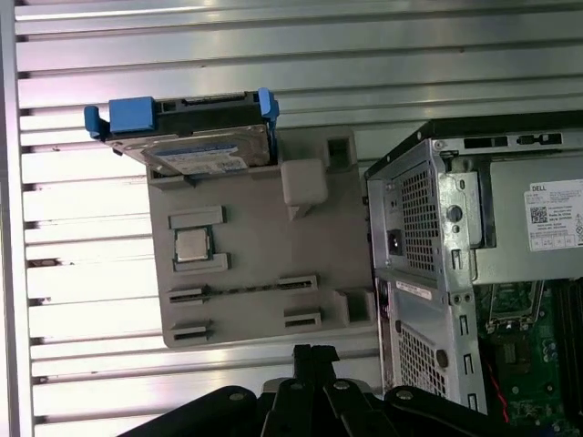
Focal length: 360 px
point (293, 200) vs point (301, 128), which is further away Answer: Point (301, 128)
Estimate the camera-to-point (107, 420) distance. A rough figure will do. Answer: About 0.37 metres
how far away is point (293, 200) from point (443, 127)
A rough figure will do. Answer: About 0.10 metres
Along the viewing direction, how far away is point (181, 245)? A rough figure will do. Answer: About 0.36 metres
